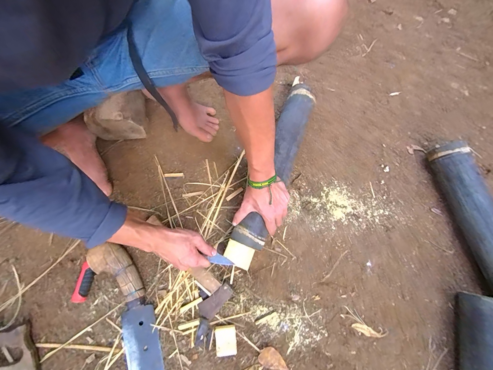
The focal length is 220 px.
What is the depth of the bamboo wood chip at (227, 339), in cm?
50.0
